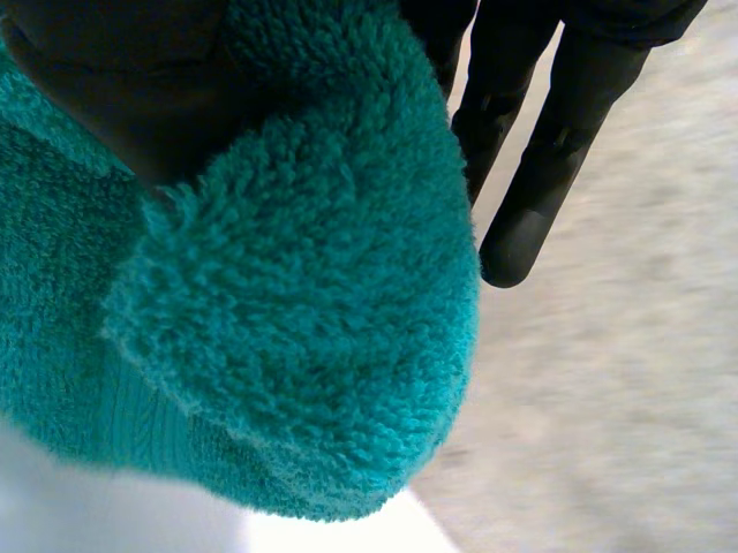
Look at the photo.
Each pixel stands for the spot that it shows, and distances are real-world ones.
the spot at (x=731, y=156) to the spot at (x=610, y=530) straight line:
43.8 centimetres.
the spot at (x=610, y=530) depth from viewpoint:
48.0 centimetres.
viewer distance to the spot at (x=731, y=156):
51.2 centimetres.
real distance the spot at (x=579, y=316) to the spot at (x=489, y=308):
10.2 centimetres.
